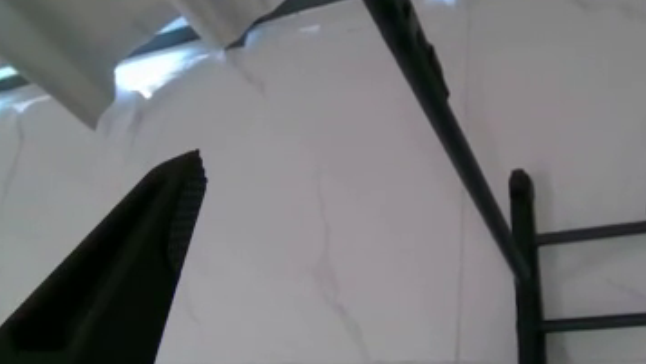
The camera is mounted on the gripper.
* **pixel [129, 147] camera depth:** 1.54 m
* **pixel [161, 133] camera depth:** 1.52 m
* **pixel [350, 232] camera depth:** 1.10 m
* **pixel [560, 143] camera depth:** 0.99 m
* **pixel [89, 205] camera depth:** 1.49 m
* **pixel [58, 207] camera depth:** 1.54 m
